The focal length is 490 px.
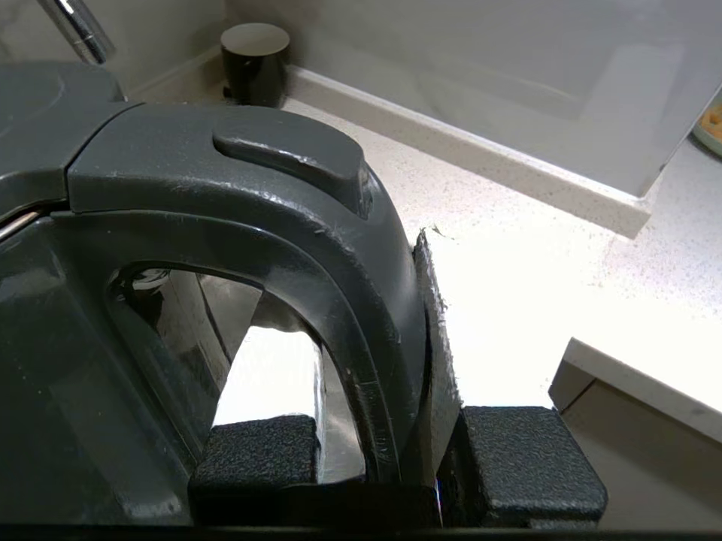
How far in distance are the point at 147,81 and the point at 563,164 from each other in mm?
545

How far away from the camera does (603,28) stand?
484mm

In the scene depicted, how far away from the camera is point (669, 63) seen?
1.566 ft

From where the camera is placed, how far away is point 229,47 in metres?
0.623

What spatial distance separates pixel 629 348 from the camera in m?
0.496

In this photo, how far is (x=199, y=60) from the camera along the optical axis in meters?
0.699

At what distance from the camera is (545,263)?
560mm

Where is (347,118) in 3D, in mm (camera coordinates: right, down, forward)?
(-23, -214, 694)

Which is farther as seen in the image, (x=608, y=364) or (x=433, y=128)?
(x=433, y=128)

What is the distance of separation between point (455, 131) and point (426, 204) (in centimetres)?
10.7

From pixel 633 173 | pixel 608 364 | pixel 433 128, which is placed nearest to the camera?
pixel 608 364

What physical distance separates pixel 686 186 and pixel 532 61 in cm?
29.9

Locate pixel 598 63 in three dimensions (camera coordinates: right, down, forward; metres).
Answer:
(0.233, -0.205, 0.507)

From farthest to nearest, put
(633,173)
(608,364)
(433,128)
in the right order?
(433,128) > (633,173) > (608,364)

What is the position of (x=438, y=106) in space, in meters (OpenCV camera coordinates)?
(0.095, -0.206, 0.627)

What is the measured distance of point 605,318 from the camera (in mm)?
518

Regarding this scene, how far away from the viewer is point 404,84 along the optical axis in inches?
24.83

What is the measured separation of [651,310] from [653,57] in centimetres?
24.7

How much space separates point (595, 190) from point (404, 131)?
0.798 feet

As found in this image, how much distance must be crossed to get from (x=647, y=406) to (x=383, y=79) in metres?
0.481

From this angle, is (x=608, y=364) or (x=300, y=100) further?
(x=300, y=100)

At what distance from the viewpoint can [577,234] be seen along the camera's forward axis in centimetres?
59.5

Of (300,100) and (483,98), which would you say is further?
(300,100)
